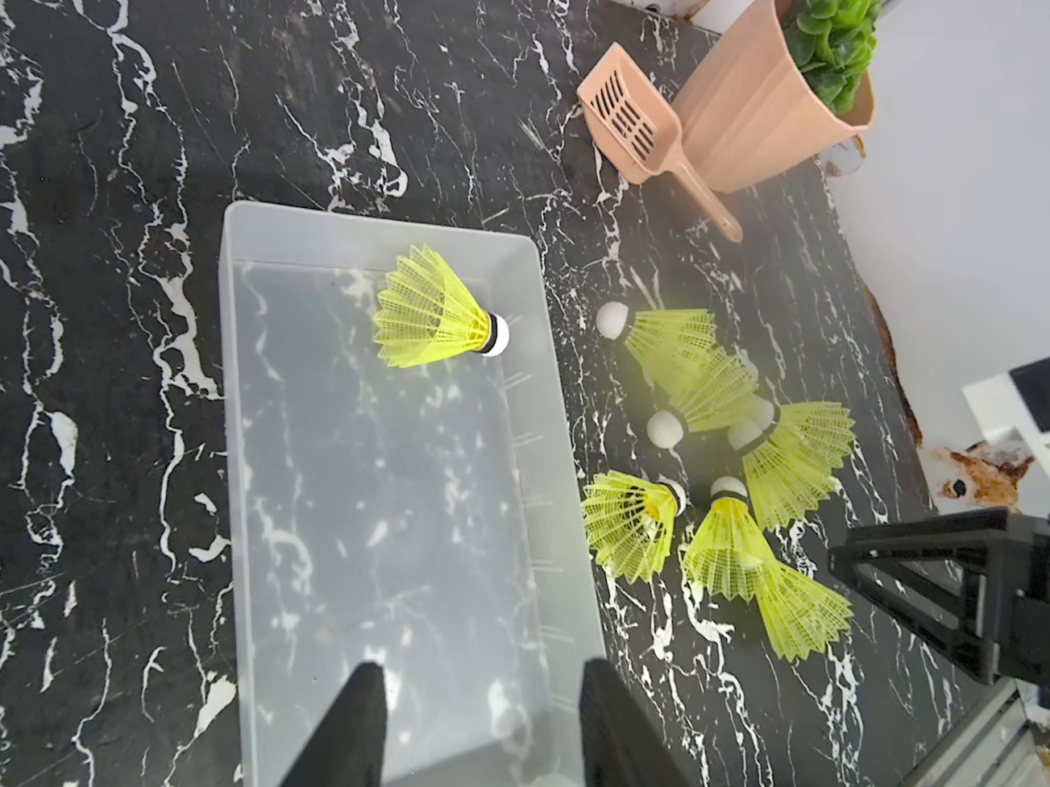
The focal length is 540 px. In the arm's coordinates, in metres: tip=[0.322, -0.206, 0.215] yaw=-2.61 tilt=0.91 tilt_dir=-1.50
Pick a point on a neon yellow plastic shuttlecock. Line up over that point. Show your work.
Neon yellow plastic shuttlecock: at (791, 443)
Going straight down, the gripper lands at: (280, 616)
Offset right in the image: about 0.389 m
Offset up in the image: about 0.116 m
Image right, in the arm's axes = (cos(yaw), sin(yaw)) = (cos(-2.61), sin(-2.61)) = (-0.862, -0.507)
Image up, in the arm's axes = (-sin(yaw), cos(yaw)) = (0.507, -0.862)
Move = offset right * image right + offset up * image up = 0.389 * (-0.862, -0.507) + 0.116 * (0.507, -0.862) = (-0.277, -0.297) m
Target = tip + move = (0.322, -0.206) + (-0.277, -0.297) = (0.045, -0.503) m
Length of the move = sqrt((-0.277)^2 + (-0.297)^2) = 0.406 m
Lined up to begin with (within 0.02 m)? 0.406 >= 0.02, so no
